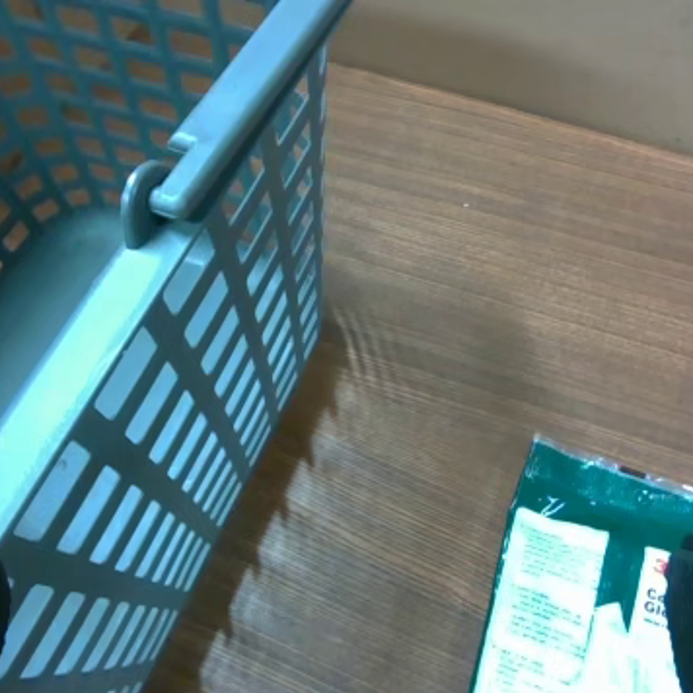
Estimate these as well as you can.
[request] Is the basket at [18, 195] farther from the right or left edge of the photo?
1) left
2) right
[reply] 2
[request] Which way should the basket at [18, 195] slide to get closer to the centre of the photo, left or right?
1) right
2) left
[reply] 1
